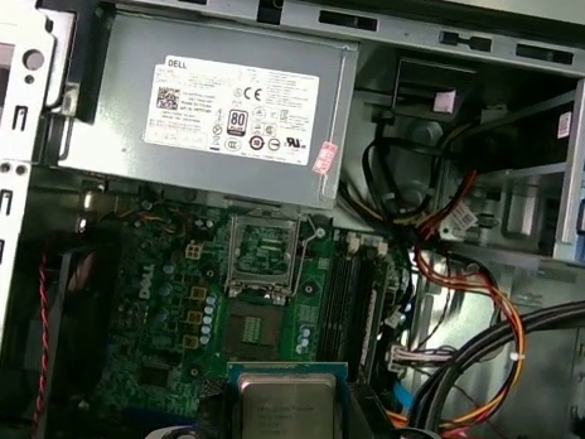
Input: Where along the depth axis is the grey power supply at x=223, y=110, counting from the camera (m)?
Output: About 0.232 m.
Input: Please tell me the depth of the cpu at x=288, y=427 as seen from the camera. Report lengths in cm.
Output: About 15.3 cm.
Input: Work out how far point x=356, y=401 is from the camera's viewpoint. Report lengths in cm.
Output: About 13.7 cm.
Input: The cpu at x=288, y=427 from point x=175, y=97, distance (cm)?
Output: About 15.2 cm.
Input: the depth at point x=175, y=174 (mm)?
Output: About 230 mm.
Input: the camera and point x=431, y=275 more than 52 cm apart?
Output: No.
